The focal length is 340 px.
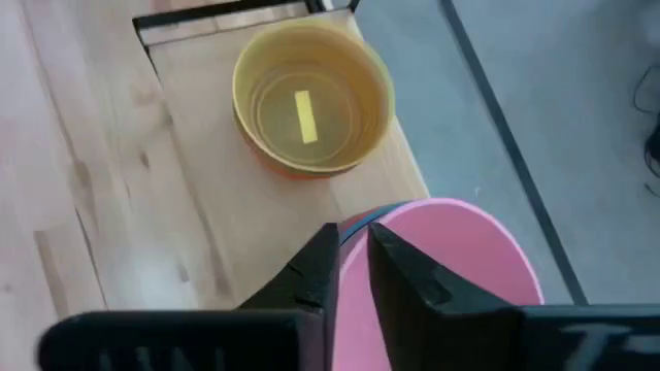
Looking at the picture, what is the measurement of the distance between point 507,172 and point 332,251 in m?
1.730

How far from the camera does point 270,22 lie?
0.322m

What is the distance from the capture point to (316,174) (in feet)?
0.782

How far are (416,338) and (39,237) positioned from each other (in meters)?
0.446

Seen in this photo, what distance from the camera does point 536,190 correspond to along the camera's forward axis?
5.276 feet

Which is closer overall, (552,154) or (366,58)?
(366,58)

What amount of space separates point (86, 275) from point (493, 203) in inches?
60.73

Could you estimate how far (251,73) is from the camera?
253 millimetres

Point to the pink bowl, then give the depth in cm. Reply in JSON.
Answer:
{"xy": [453, 257], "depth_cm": 21.6}

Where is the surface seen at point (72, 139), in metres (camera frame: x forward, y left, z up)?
(0.392, 0.300, 0.054)

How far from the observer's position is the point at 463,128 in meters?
1.576

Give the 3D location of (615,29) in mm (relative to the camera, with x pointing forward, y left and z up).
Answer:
(2000, -1724, 938)

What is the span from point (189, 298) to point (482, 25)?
1940 mm

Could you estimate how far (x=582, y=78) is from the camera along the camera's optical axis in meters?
1.850

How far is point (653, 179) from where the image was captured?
1.814 metres

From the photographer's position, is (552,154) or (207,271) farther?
(552,154)

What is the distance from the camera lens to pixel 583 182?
169.3 centimetres

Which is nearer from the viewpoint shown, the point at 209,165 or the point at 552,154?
the point at 209,165
